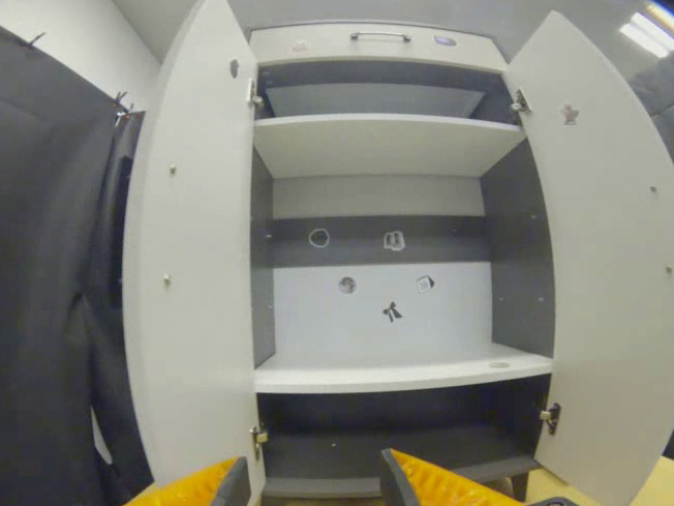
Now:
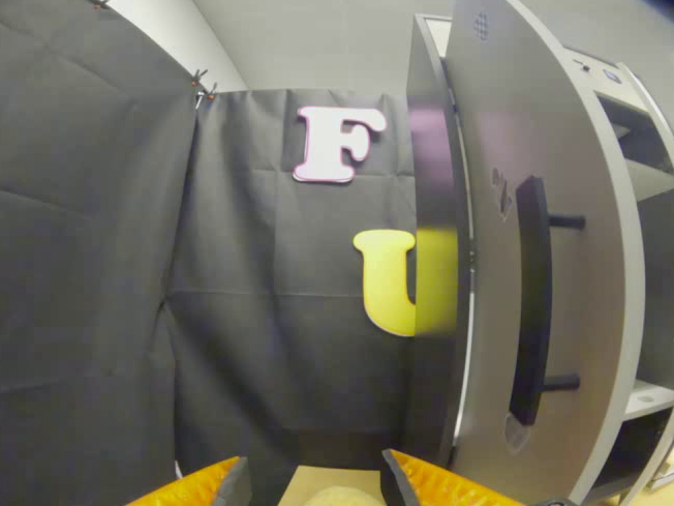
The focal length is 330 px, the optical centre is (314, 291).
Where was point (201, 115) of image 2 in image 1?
[117, 133]
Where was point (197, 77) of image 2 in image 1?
[118, 99]
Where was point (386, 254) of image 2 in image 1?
hidden
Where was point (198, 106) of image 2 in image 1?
[117, 124]
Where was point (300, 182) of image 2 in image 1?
hidden
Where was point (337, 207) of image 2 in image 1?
hidden
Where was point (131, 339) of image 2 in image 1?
[53, 324]
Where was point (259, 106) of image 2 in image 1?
hidden
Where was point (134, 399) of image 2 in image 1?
[57, 375]
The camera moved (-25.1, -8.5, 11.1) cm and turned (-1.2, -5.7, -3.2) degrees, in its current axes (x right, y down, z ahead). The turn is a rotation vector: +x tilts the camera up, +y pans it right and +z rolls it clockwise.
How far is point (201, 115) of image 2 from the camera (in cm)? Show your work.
Same point in image 1: (117, 133)
Lens distortion: too large to triangulate
Estimated depth ≈ 102.0 cm
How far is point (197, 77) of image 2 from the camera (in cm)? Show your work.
Same point in image 1: (118, 99)
Lens distortion: too large to triangulate
Estimated depth ≈ 101.8 cm
